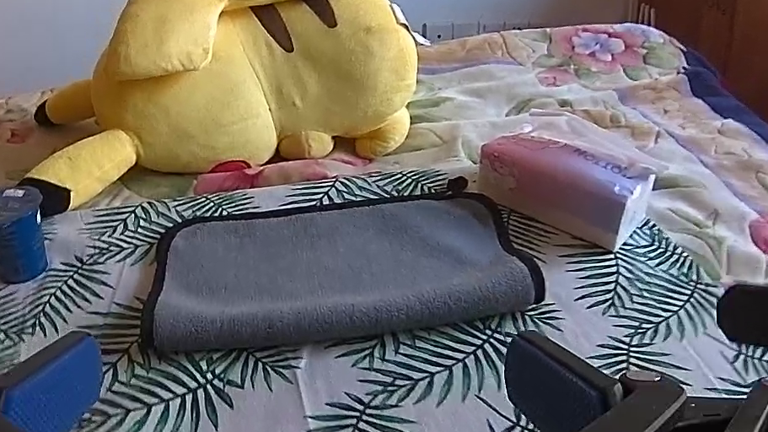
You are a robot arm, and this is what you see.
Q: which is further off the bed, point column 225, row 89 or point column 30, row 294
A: point column 225, row 89
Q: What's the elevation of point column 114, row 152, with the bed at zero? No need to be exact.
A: approximately 3 cm
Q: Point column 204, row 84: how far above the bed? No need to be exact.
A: approximately 9 cm
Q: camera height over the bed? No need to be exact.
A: approximately 29 cm
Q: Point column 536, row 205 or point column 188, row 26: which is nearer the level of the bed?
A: point column 536, row 205
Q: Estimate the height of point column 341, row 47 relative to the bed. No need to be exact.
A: approximately 11 cm
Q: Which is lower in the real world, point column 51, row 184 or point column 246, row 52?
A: point column 51, row 184
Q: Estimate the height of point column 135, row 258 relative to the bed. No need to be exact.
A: approximately 0 cm
